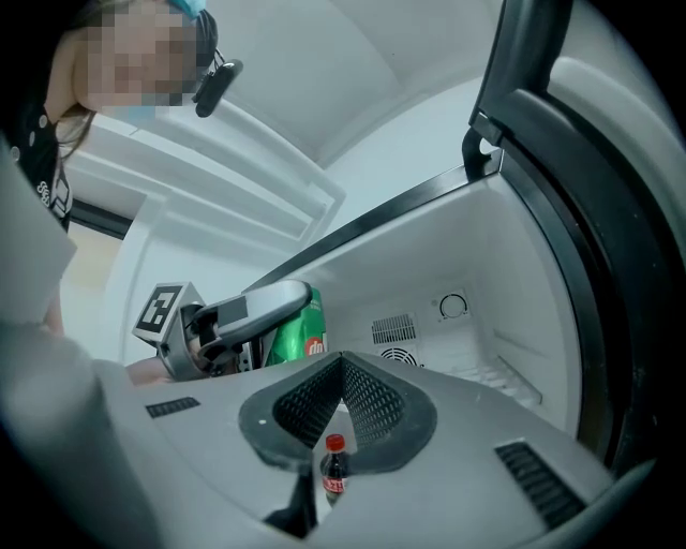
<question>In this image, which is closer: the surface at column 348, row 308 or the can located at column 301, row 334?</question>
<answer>The can located at column 301, row 334 sits closer.</answer>
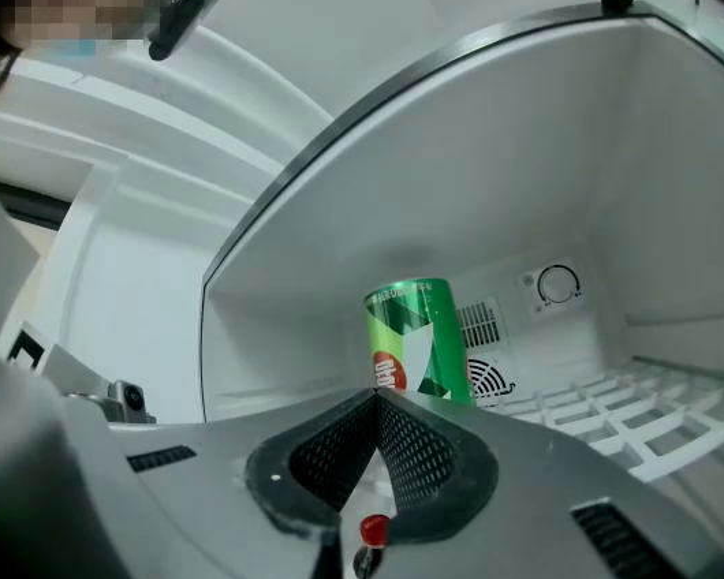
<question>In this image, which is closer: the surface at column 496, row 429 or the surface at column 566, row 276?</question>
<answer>The surface at column 496, row 429 sits closer.</answer>
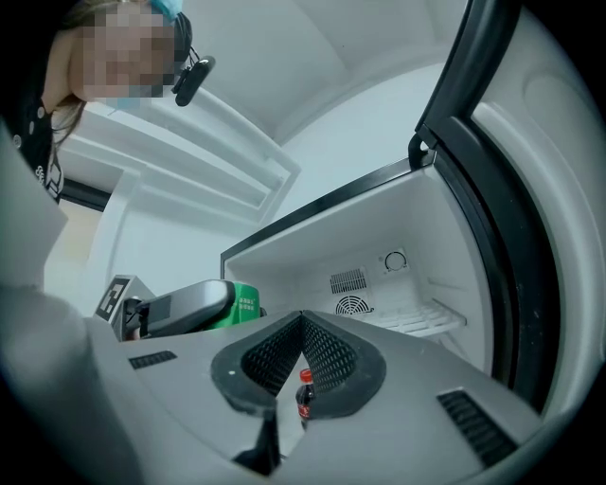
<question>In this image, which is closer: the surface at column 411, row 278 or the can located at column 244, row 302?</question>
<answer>The can located at column 244, row 302 sits closer.</answer>
